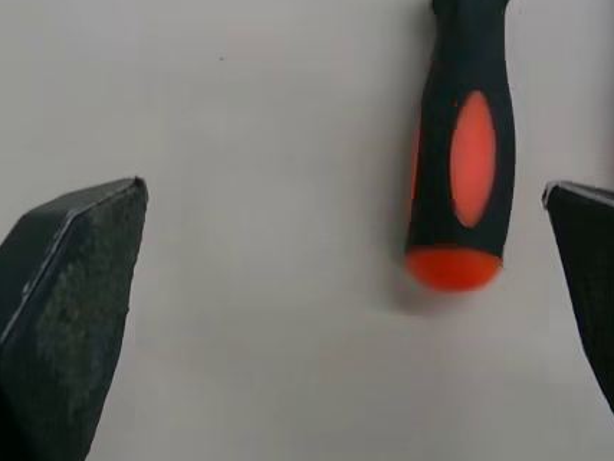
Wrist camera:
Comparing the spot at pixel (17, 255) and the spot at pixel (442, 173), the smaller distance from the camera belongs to the spot at pixel (17, 255).
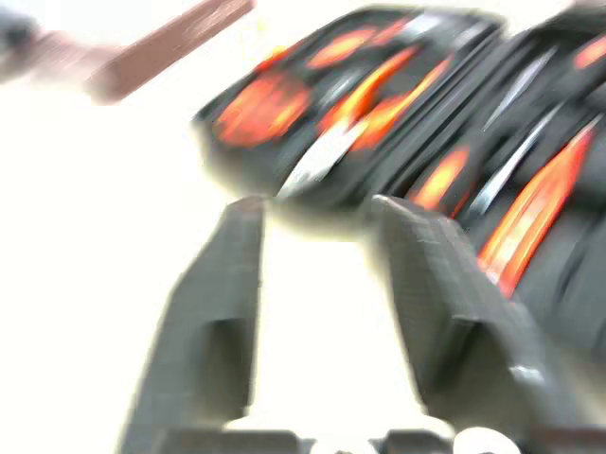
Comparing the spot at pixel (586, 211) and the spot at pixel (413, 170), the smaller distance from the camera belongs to the spot at pixel (586, 211).
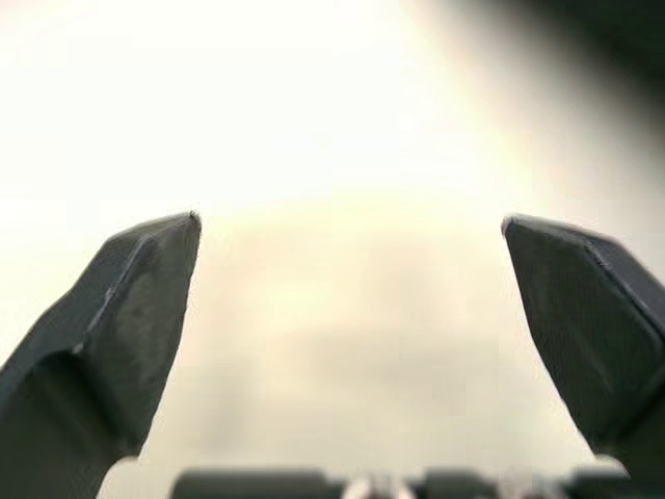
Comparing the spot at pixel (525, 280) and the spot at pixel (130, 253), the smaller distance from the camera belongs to the spot at pixel (130, 253).
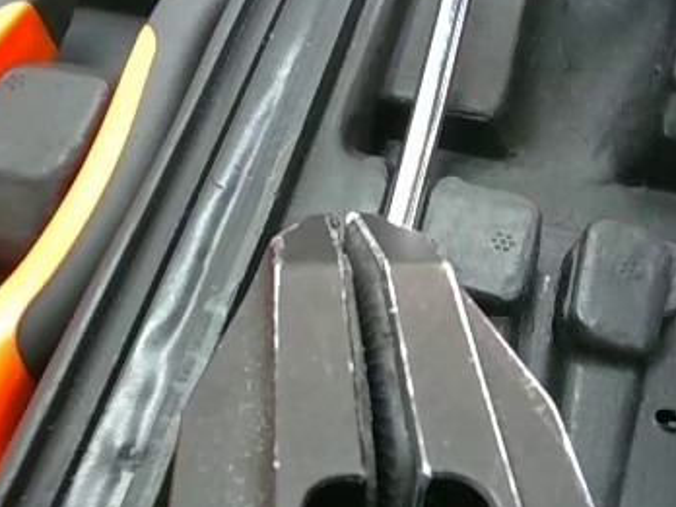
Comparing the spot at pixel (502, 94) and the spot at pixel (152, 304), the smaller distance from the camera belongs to the spot at pixel (152, 304).
